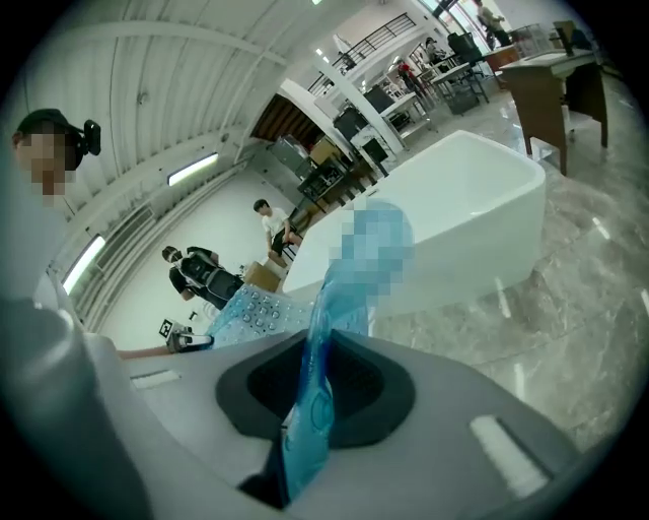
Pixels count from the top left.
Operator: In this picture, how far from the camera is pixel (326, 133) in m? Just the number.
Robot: 3.21
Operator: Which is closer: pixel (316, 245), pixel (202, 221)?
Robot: pixel (316, 245)
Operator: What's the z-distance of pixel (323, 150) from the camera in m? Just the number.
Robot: 3.27
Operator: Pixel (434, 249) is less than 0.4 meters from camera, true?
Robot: No
